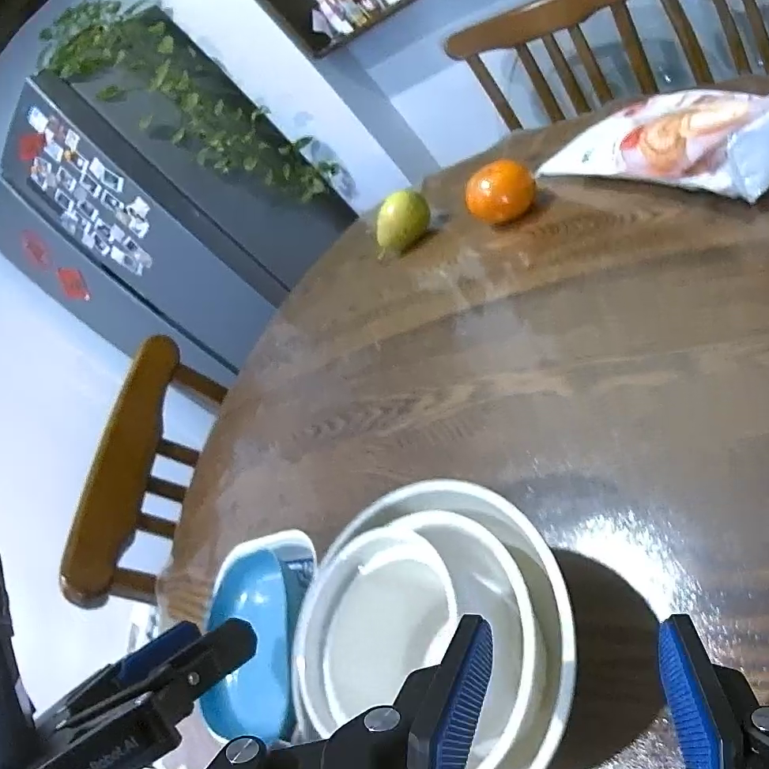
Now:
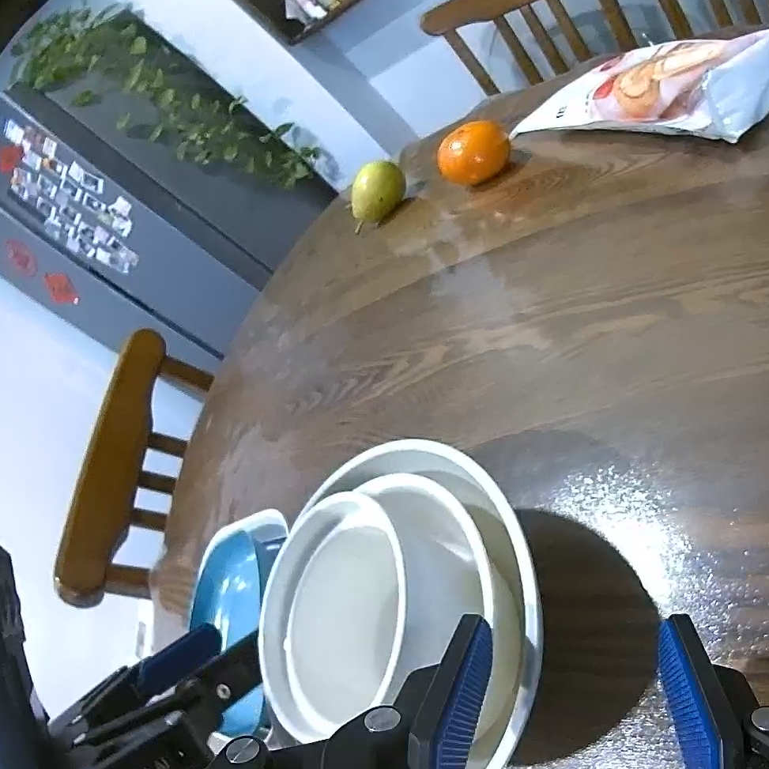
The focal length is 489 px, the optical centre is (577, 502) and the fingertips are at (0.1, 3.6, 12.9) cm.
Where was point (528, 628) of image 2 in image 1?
[564, 662]
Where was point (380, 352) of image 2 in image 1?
[405, 385]
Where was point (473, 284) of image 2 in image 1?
[498, 326]
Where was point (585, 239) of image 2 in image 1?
[608, 291]
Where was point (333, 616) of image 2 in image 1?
[374, 640]
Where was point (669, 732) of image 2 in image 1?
[676, 751]
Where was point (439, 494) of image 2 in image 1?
[478, 532]
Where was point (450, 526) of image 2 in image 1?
[487, 562]
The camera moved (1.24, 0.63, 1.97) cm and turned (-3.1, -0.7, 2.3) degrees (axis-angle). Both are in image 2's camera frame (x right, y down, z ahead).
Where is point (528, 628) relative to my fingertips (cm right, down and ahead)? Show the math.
In image 1: (564, 662)
Lens distortion: small
Corrected for the turn = (564, 662) rotated by (3.1, 0.7, -2.3) degrees = (576, 633)
Shift in x = 576 - 528 = 48 px
Pixels from centre = 576 - 577 = -1 px
Depth = (focal length * move right - pixels from centre * move ahead) / shift = (489 * 1.24 - (-1) * 1.97) / 48 = (606.36 - (-1.97)) / 48 = 608.33 / 48 = 12.7 cm
Right of the camera = (x - centre x) * depth / focal length = (528 - 577) * 12.7 / 489 = -1.3 cm
Down from the camera = (y - centre y) * depth / focal length = (628 - 502) * 12.7 / 489 = 3.3 cm
From the fingertips = (right, down, depth) - fingertips = (-1.3, 3.3, 12.7) - (0.1, 3.6, 12.9) = (-1.4, -0.3, -0.2) cm
If I closed now, would that point be between the fingertips? yes
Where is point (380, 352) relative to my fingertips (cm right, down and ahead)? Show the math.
In image 1: (405, 385)
Lens distortion: too large to triangulate
Depth: about 30.3 cm
Right of the camera: about -13.4 cm
Down from the camera: about -10.2 cm
From the fingertips = (right, down, depth) - fingertips = (-13.4, -10.2, 30.3) - (0.1, 3.6, 12.9) = (-13.5, -13.8, 17.4) cm
If I closed now, would that point be between the fingertips? no
